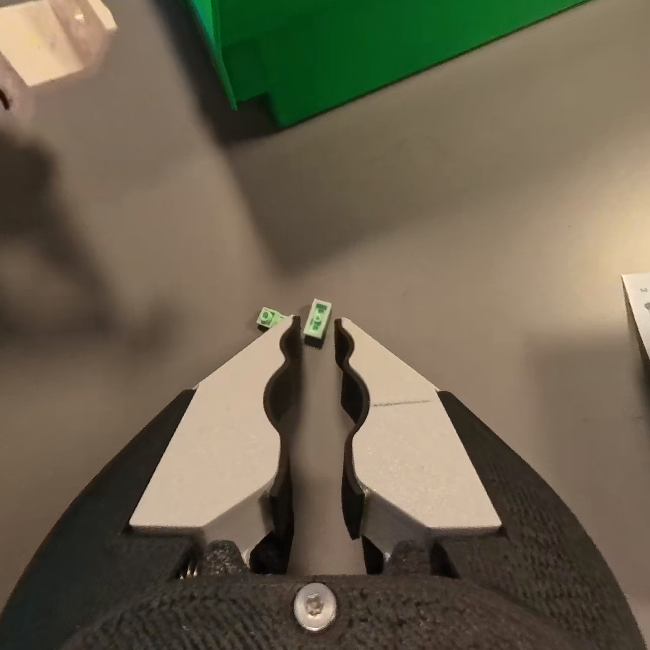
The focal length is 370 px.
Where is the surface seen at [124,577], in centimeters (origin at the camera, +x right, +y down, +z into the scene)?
(-3.1, 4.0, 5.3)

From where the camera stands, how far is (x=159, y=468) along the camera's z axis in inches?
2.83

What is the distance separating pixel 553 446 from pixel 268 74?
0.607 ft

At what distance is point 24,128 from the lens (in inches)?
7.84

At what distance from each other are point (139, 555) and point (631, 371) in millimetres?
180

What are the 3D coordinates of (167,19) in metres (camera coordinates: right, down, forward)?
(-0.086, -0.165, 0.212)

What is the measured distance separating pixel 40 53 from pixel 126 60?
0.428 feet

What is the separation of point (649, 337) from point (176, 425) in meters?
0.18

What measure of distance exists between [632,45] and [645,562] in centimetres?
23.0

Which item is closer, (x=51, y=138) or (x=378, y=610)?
(x=378, y=610)

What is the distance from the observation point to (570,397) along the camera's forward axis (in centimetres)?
14.7

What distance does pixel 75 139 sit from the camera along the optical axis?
19.5 centimetres

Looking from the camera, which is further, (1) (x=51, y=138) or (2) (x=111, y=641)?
(1) (x=51, y=138)

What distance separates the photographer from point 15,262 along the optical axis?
0.586 ft

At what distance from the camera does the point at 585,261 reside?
0.16 metres

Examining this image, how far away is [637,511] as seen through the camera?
0.441 ft

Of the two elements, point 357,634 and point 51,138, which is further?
point 51,138

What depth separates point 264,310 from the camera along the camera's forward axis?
161 mm

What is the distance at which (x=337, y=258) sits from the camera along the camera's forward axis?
0.17m

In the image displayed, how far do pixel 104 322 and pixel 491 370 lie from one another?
173 mm

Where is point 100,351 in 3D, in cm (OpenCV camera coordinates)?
(-10.2, 1.3, 16.4)
